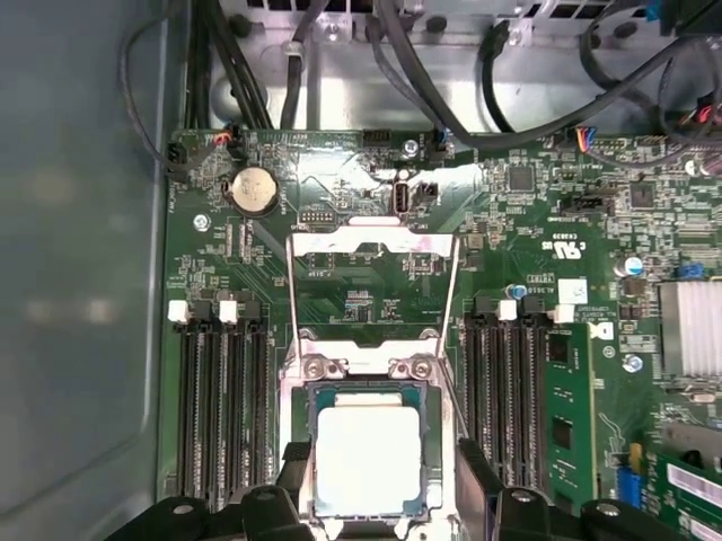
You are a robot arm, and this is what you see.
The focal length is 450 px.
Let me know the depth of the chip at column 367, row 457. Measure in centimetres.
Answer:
18.6 centimetres.
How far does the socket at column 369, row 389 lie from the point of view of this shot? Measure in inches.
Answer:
7.5 inches.
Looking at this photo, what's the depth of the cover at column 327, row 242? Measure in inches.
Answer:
Around 7.7 inches.
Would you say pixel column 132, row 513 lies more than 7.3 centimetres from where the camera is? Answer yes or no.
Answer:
Yes.
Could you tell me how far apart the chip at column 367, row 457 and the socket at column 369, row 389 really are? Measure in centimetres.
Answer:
The distance is about 2.8 centimetres.
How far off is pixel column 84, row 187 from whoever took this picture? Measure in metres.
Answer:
It's 0.142 metres away.
